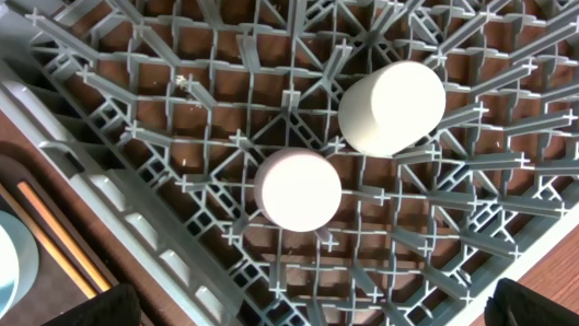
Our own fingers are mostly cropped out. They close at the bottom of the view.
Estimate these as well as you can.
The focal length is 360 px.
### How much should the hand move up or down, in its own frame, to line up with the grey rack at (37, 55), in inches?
Up 1.7 inches.

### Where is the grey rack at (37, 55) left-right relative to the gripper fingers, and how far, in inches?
Left 10.0 inches.

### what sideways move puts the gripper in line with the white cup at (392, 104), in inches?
Right 2.4 inches.

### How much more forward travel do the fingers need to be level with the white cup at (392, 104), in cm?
18.7 centimetres.

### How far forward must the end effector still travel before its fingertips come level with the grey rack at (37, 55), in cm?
27.3 centimetres.

